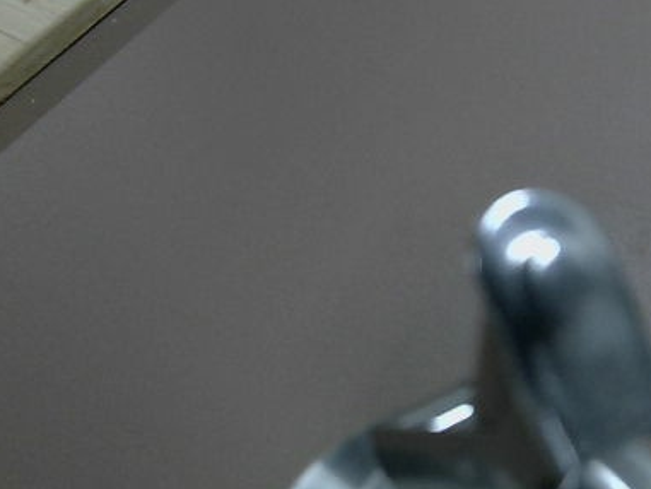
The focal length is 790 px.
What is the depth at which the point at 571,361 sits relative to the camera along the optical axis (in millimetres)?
220

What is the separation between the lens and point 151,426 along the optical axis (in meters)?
0.272

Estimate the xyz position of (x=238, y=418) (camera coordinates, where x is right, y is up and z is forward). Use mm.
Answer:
(-30, -60, 275)

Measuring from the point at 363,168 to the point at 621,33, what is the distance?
6.51 inches

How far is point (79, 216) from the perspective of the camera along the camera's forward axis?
325mm

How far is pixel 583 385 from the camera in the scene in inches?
8.58

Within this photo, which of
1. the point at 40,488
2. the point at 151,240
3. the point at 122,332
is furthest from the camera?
the point at 151,240

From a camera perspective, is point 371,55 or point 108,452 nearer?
point 108,452

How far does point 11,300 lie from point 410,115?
0.186 meters

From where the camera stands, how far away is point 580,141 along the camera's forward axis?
1.168 ft

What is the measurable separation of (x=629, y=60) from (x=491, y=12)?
74 mm

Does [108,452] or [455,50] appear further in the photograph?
[455,50]

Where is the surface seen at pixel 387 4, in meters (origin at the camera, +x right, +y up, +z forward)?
(0.032, 0.123, 0.408)

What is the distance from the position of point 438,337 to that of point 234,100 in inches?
5.87

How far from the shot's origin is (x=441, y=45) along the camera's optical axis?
1.286 ft

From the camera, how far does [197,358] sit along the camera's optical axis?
288 mm

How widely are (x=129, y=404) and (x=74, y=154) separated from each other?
0.397 ft

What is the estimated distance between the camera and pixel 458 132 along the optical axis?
1.172 ft

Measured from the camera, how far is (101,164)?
0.341m

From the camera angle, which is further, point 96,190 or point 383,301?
point 96,190

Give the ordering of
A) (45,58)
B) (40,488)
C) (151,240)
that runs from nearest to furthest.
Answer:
(40,488)
(151,240)
(45,58)

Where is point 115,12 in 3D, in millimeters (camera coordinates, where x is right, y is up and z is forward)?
(-103, 113, 399)
